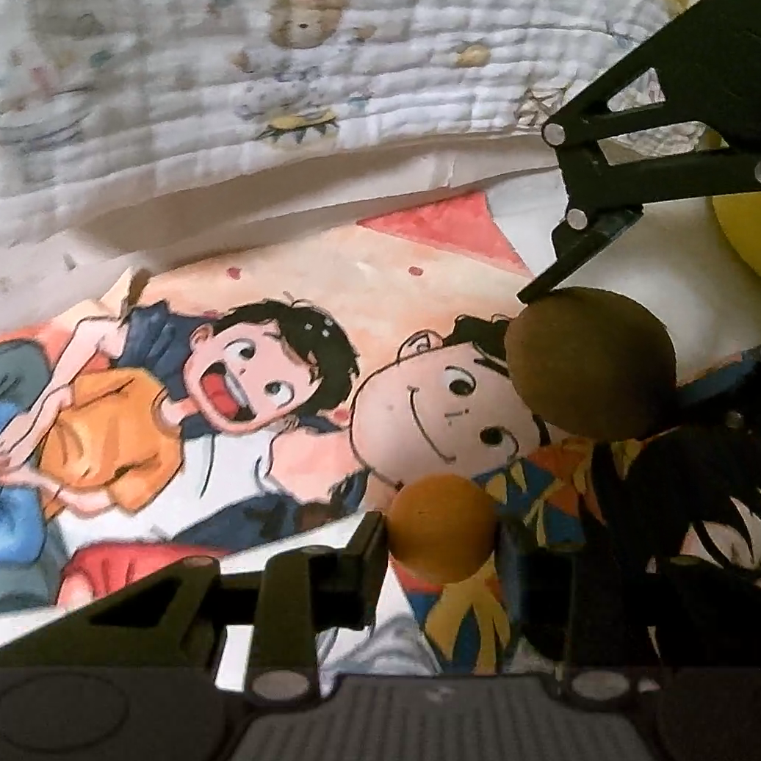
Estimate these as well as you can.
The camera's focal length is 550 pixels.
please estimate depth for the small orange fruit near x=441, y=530 15.0 centimeters
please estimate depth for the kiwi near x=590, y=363 17.5 centimeters
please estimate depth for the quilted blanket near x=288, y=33 16.4 centimeters
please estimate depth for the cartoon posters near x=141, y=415 21.2 centimeters
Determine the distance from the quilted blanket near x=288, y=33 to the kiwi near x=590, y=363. 16.4 centimeters
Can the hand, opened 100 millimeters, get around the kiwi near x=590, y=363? yes
